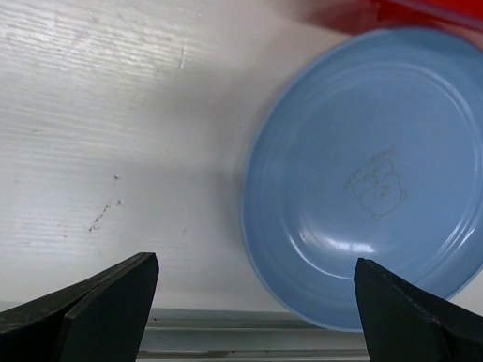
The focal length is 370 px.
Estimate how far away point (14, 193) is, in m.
0.210
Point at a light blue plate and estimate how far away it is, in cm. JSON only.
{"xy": [387, 158], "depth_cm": 25.2}
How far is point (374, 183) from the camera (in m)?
0.257
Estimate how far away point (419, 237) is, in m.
0.280
